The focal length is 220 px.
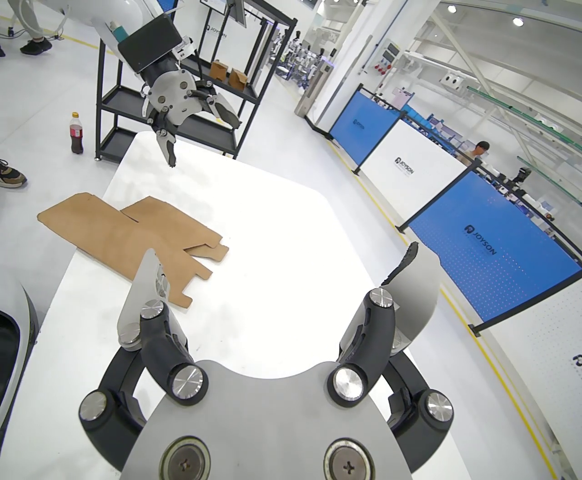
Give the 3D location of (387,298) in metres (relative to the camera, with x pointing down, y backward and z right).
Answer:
(0.023, -0.081, 0.041)

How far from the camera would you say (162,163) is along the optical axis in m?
0.474

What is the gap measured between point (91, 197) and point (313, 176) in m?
2.638

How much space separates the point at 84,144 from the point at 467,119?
597.4 cm

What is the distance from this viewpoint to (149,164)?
0.454 m

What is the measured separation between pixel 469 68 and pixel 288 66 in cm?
372.1

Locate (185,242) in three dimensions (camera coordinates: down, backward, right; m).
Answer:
(0.009, -0.363, -0.153)

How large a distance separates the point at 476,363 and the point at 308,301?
236.5 centimetres

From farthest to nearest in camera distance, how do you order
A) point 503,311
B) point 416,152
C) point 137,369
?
point 416,152 → point 503,311 → point 137,369

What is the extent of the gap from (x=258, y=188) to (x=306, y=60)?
555.5 centimetres

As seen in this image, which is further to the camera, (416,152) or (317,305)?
(416,152)

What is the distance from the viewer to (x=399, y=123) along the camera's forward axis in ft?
11.202

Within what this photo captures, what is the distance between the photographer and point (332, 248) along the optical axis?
0.569m

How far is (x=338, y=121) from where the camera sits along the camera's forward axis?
432.7 cm

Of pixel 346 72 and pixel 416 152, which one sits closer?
pixel 416 152

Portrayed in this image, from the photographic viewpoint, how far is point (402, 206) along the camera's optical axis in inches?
129.80

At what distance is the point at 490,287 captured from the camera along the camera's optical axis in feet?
7.097

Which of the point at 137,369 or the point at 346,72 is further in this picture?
the point at 346,72

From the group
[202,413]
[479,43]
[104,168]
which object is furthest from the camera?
[479,43]

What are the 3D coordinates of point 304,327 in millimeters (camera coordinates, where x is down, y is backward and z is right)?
(152, -368, 44)

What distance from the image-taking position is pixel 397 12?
2902 mm

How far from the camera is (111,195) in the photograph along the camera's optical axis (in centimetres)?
36.0

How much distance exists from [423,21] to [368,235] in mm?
3527
